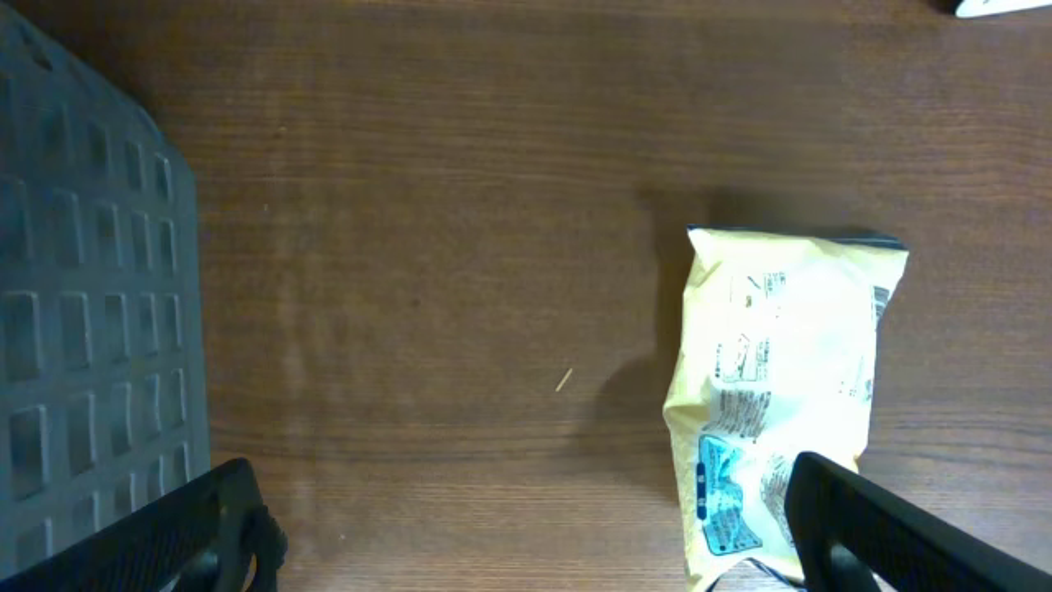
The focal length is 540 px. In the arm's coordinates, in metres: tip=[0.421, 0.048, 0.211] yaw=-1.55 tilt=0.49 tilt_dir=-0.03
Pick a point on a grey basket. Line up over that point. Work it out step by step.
Grey basket: at (104, 413)
Spot straight below the gripper: (517, 365)
Offset right in the image ≈ -0.170 m
Offset up in the image ≈ -0.011 m
Image right, in the arm's axes = (cos(yaw), sin(yaw)) = (cos(-1.55), sin(-1.55)) = (0.021, -1.000)
Image up, in the arm's axes = (-sin(yaw), cos(yaw)) = (1.000, 0.021)
Move = offset right × image right + offset up × image up = -0.170 × (0.021, -1.000) + (-0.011) × (1.000, 0.021) = (-0.015, 0.170) m
Goal = tip + move = (0.421, 0.048) + (-0.015, 0.170) = (0.406, 0.218) m
Length of the move = √((-0.015)² + 0.170²) = 0.171 m
Lined up to begin with (within 0.02 m)? 0.171 ≥ 0.02, so no
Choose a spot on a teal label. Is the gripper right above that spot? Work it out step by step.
Teal label: at (720, 495)
Spot straight below the gripper: (517, 365)
Offset right in the image ≈ 0.105 m
Offset up in the image ≈ -0.062 m
Image right, in the arm's axes = (cos(yaw), sin(yaw)) = (cos(-1.55), sin(-1.55)) = (0.021, -1.000)
Image up, in the arm's axes = (-sin(yaw), cos(yaw)) = (1.000, 0.021)
Move = offset right × image right + offset up × image up = 0.105 × (0.021, -1.000) + (-0.062) × (1.000, 0.021) = (-0.060, -0.106) m
Goal = tip + move = (0.421, 0.048) + (-0.060, -0.106) = (0.361, -0.058) m
Length of the move = √((-0.060)² + (-0.106)²) = 0.122 m
Lined up (within 0.02 m)? 0.122 ≥ 0.02, so no
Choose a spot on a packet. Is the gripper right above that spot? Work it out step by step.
Packet: at (786, 295)
Spot straight below the gripper: (517, 365)
Offset right in the image ≈ 0.148 m
Offset up in the image ≈ 0.042 m
Image right, in the arm's axes = (cos(yaw), sin(yaw)) = (cos(-1.55), sin(-1.55)) = (0.021, -1.000)
Image up, in the arm's axes = (-sin(yaw), cos(yaw)) = (1.000, 0.021)
Move = offset right × image right + offset up × image up = 0.148 × (0.021, -1.000) + 0.042 × (1.000, 0.021) = (0.045, -0.147) m
Goal = tip + move = (0.421, 0.048) + (0.045, -0.147) = (0.466, -0.099) m
Length of the move = √(0.045² + (-0.147)²) = 0.154 m
Lined up (within 0.02 m)? 0.154 ≥ 0.02, so no
